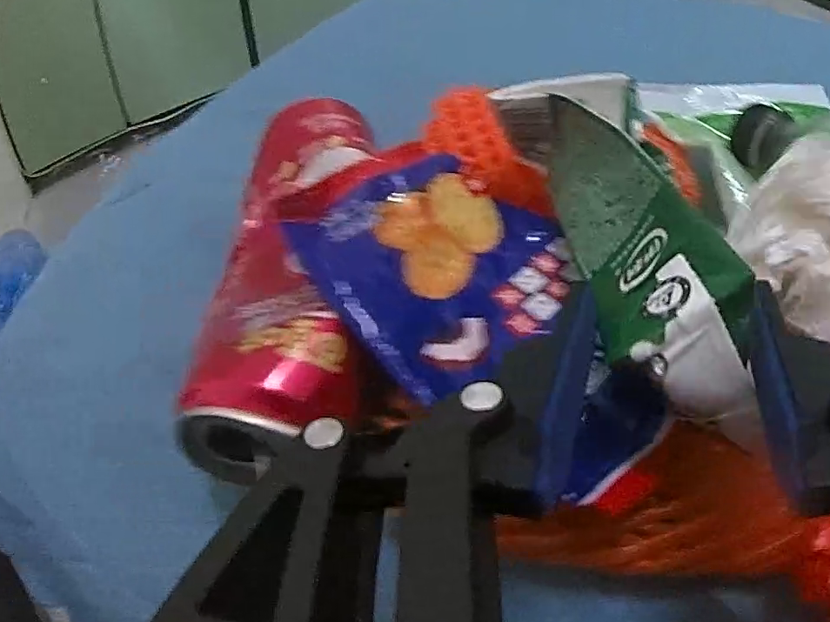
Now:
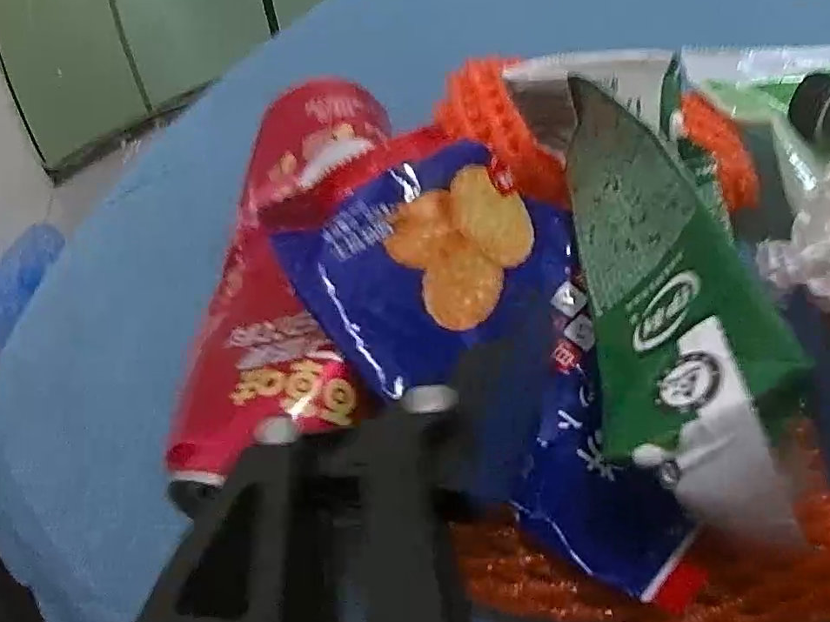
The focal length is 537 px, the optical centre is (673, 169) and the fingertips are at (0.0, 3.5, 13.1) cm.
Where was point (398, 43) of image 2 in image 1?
[382, 72]
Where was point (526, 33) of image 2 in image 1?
[500, 67]
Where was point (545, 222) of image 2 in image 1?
[512, 219]
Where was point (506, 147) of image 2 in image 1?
[487, 161]
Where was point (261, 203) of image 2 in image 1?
[265, 201]
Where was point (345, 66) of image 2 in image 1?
[334, 89]
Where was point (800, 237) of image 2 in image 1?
[736, 235]
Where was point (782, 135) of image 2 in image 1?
[719, 156]
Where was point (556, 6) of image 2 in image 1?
[528, 42]
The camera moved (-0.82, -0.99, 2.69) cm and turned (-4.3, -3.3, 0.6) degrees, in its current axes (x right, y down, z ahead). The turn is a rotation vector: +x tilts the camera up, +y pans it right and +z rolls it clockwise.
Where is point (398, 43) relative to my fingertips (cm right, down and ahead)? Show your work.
Same point in image 1: (382, 72)
Lens distortion: too large to triangulate
Estimated depth ≈ 29.0 cm
Right of the camera ≈ -16.8 cm
Down from the camera ≈ -7.7 cm
Offset = (right, down, depth) − fingertips = (-16.8, -7.7, 29.0) − (0.0, 3.5, 13.1) = (-16.8, -11.2, 15.9) cm
Would the fingertips close on that exact spot? no
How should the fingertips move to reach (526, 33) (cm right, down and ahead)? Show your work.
Same point in image 1: (500, 67)
Lens distortion: small
Corrected for the turn = (500, 67) rotated by (4.3, 3.3, -0.6) degrees = (530, 28)
Disparity in y = 28 − 33 = -5 px, too small to triangulate
Estimated depth ≈ 30.4 cm
Right of the camera ≈ -8.8 cm
Down from the camera ≈ -8.1 cm
Offset = (right, down, depth) − fingertips = (-8.8, -8.1, 30.4) − (0.0, 3.5, 13.1) = (-8.8, -11.6, 17.3) cm
Would the fingertips close on that exact spot? no
